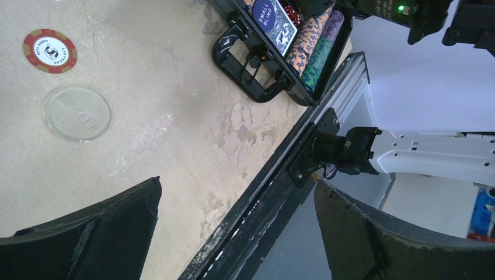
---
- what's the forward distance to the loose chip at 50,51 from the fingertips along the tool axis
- 142 mm
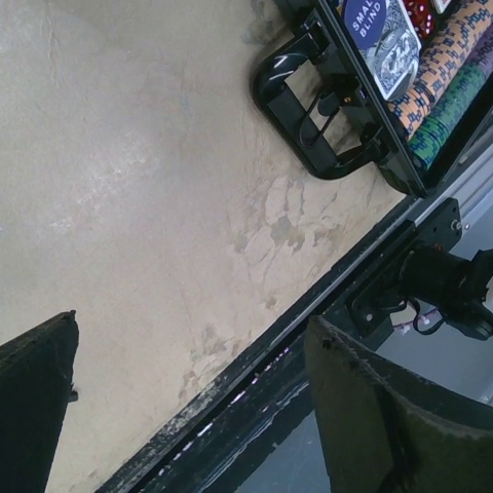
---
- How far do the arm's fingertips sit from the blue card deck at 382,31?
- 317 mm
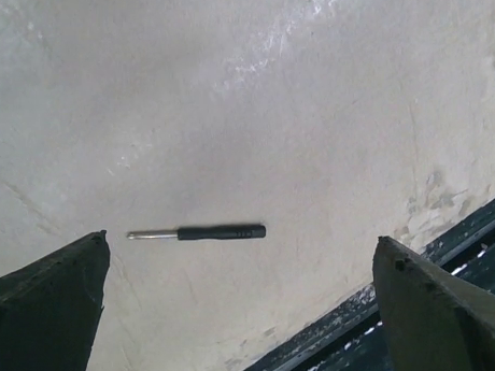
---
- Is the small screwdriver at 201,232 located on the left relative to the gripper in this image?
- yes
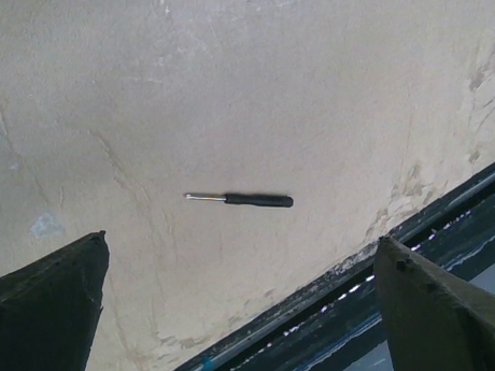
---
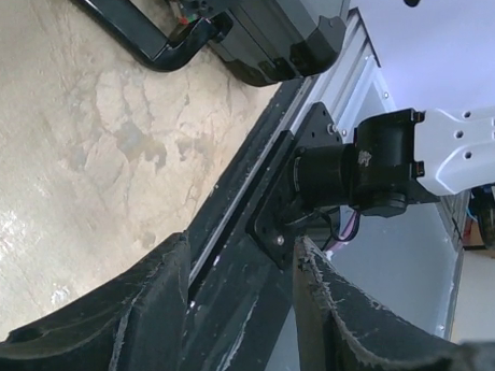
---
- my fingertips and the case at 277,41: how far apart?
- 262 mm
